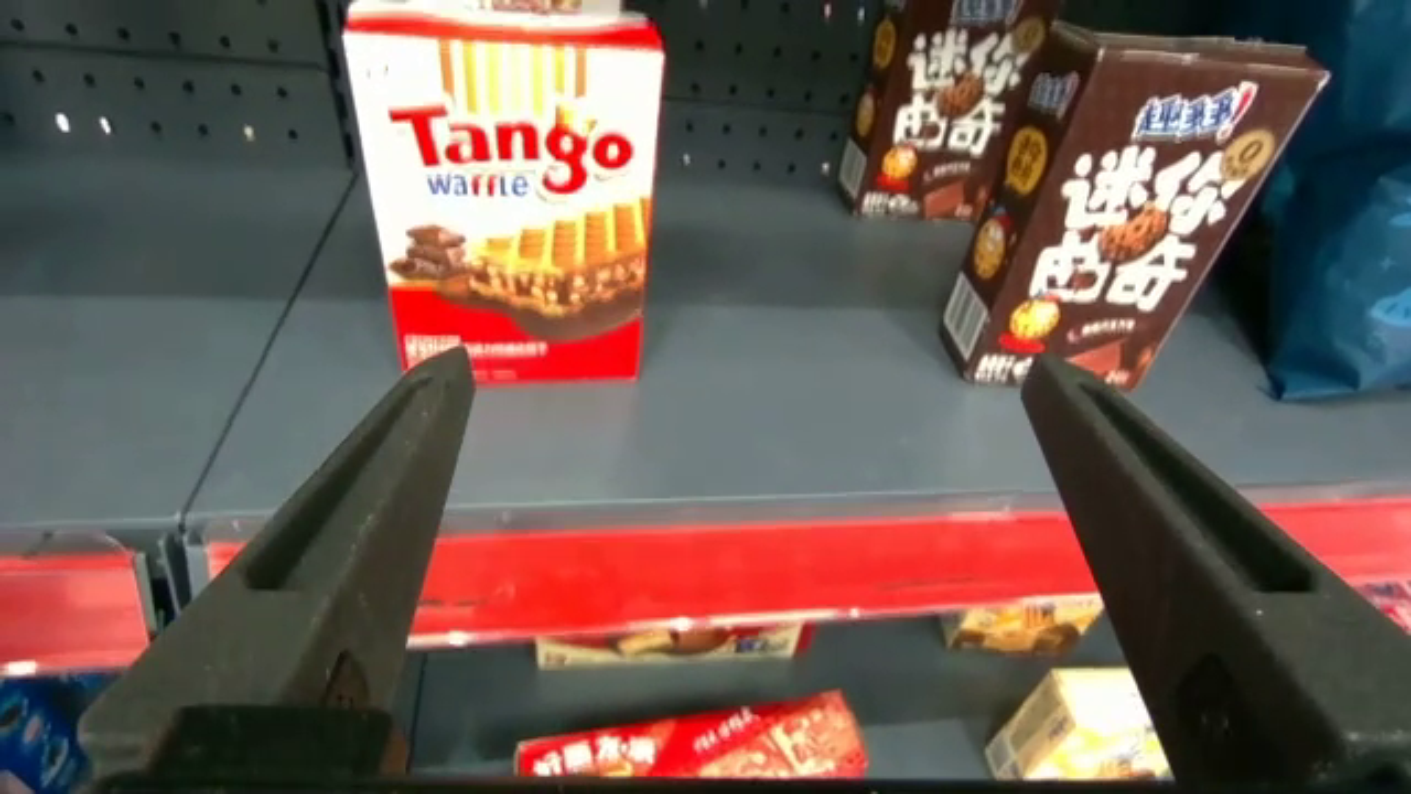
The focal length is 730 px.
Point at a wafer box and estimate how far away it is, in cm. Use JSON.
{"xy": [505, 188], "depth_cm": 25.0}
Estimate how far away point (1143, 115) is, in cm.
26.8
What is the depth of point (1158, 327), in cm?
33.0
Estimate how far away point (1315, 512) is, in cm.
31.4
